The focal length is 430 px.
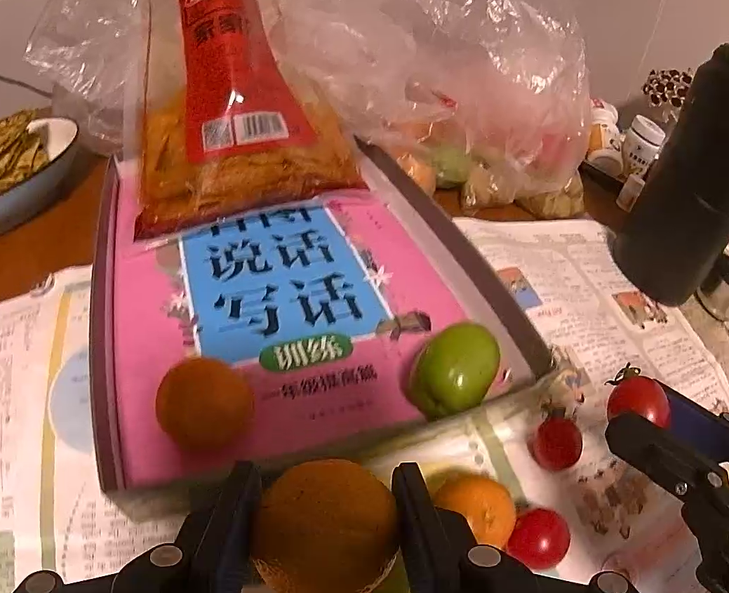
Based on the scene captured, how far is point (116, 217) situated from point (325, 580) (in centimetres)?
30.6

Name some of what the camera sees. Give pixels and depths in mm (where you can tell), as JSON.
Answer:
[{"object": "tray", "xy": [487, 276], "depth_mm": 264}, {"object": "black thermos", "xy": [704, 163]}, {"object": "green fruit", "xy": [455, 368], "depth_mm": 191}, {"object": "snack bag", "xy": [238, 107], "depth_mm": 274}]

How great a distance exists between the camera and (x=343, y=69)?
30.0cm

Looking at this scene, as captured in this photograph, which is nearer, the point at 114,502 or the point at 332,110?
the point at 114,502

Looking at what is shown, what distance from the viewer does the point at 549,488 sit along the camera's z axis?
203mm

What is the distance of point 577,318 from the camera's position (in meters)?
0.30

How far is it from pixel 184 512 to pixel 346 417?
0.09 meters

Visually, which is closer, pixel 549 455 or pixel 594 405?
pixel 549 455

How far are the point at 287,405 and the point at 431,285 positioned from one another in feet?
0.43

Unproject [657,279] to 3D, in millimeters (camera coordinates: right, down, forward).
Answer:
(278, -27, 343)

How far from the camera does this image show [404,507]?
0.09m

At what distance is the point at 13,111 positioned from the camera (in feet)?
2.79

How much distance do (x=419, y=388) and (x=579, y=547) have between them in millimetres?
126

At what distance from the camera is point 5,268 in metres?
0.25

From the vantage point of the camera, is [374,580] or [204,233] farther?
[204,233]

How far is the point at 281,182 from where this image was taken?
0.30 metres

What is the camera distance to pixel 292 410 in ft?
0.67

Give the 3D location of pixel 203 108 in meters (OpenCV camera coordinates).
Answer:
(-0.110, -0.138, 0.273)
